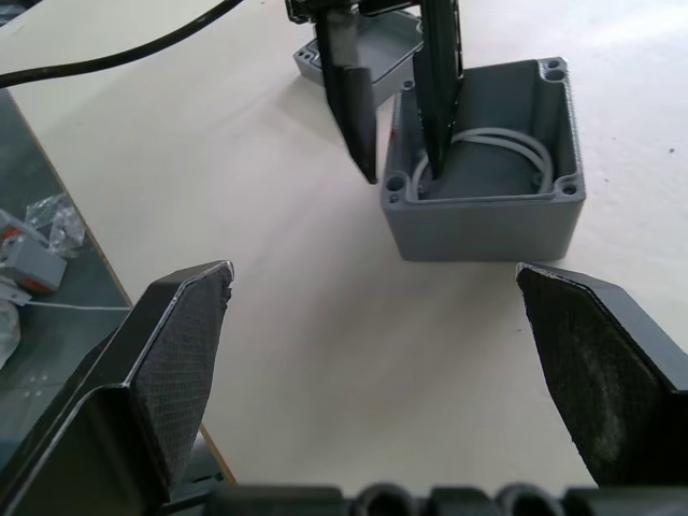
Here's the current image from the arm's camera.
The estimated depth of the surface at (511, 82) from the camera is 18.1 centimeters.
From the lens, the surface at (245, 123) is about 28.4 centimeters away.
The real-world distance between the surface at (485, 328) and the surface at (377, 425) is approximately 5.6 centimeters.
In camera coordinates, the surface at (485, 328) has a depth of 16.3 centimeters.
